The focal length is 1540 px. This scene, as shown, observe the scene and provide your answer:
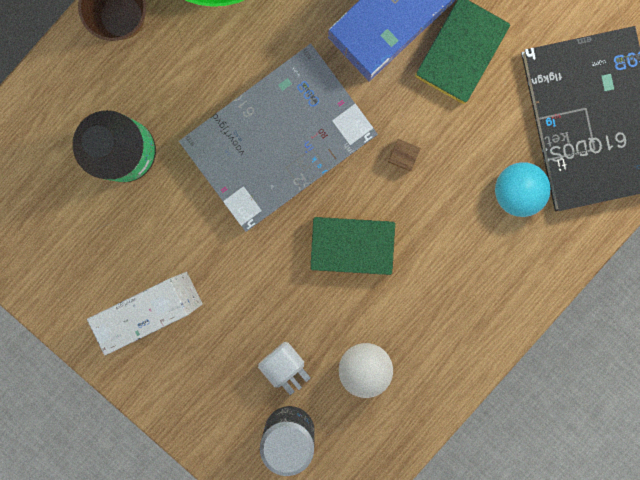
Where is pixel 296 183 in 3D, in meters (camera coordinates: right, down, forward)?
(-0.024, -0.059, 1.604)

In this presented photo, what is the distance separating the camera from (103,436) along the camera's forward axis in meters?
2.555

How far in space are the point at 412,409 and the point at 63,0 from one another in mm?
771

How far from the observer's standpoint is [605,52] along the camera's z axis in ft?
5.240

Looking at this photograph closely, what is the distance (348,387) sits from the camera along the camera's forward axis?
1589mm

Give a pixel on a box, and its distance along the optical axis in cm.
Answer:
(144, 313), 144.5 cm

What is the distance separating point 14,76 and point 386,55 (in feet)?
1.303

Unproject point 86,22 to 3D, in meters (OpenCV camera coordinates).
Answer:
(-0.235, -0.219, 1.554)

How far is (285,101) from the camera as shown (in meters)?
1.603

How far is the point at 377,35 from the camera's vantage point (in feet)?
5.082

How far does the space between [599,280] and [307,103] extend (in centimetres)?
108.1

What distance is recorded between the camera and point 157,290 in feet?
4.740

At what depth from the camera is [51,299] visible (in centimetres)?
163.1

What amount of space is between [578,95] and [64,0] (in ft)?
2.512

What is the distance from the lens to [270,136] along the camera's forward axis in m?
1.603
